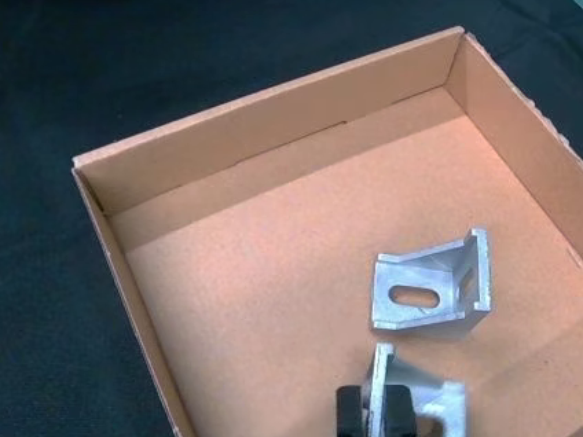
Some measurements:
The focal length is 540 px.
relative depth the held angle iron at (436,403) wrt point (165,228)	-9 cm
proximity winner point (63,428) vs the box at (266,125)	point (63,428)
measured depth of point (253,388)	22 cm
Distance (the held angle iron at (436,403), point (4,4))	32 cm
